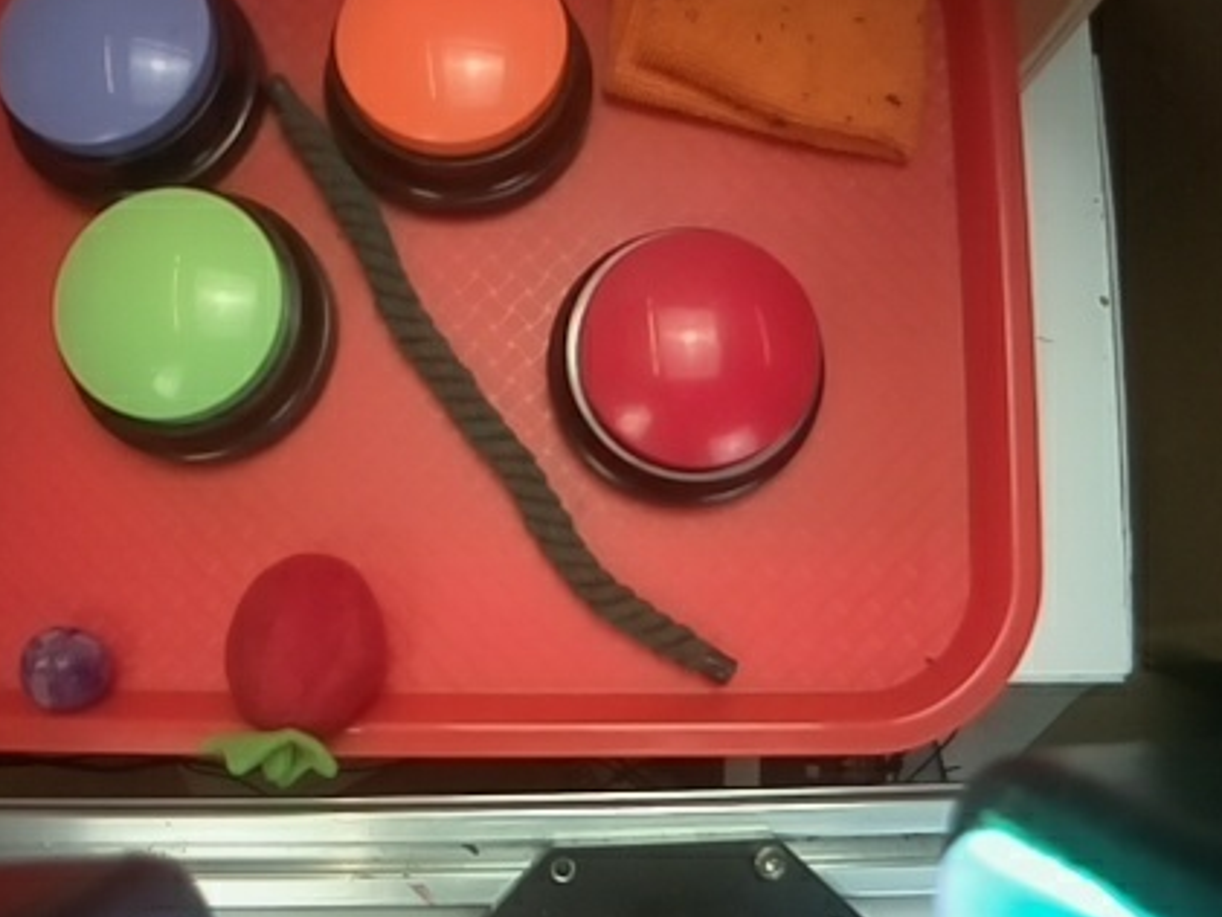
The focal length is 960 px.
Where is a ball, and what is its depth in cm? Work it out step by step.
Location: (68, 671)
Endpoints: (21, 670), (111, 670)
Span in pixels = 111 - 21 = 90 px
Real span ≈ 2.5 cm
Depth = focal length × real span / span in pixels = 960 × 2.5 / 90 = 26.7 cm
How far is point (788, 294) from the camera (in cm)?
29.2
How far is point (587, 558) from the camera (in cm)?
30.3
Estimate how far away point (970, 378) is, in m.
0.320
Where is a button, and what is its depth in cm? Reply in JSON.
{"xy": [120, 50], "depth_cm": 28.6}
